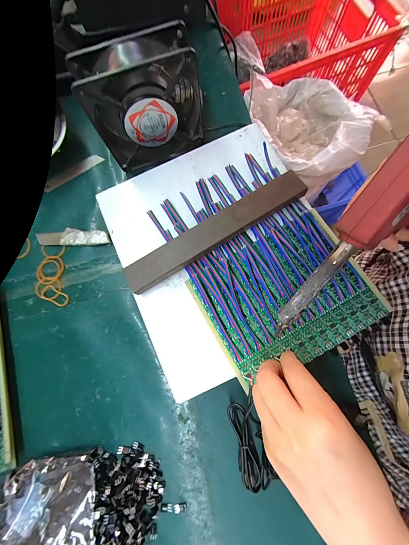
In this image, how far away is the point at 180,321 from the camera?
0.239m

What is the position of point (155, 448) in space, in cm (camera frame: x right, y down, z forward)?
(-5.3, 19.1, 24.5)

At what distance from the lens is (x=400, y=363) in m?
0.202

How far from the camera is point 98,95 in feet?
0.709

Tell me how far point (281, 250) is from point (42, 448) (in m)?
0.344

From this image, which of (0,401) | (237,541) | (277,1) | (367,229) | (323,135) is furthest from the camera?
(277,1)

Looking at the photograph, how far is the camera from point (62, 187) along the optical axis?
0.318m

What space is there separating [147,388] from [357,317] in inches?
9.33

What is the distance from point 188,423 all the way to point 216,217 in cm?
22.8

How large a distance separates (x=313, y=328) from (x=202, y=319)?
0.112m

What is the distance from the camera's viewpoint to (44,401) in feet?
0.862

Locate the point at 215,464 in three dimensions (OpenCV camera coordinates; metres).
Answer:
(0.011, 0.203, 0.238)

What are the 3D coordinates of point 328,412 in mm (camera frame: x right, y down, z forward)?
(79, 89, 143)

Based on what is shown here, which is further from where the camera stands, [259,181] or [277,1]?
[277,1]

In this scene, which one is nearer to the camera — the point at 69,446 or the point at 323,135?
the point at 69,446

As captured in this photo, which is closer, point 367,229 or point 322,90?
point 367,229

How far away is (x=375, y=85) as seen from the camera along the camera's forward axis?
4.077 ft

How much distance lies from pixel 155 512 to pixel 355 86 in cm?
148.9

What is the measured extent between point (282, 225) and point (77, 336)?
275mm

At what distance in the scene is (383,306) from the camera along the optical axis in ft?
0.731

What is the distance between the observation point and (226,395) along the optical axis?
253 mm

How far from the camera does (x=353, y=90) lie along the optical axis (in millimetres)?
1006

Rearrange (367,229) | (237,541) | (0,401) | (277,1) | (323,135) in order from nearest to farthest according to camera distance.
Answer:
(367,229) → (237,541) → (0,401) → (323,135) → (277,1)
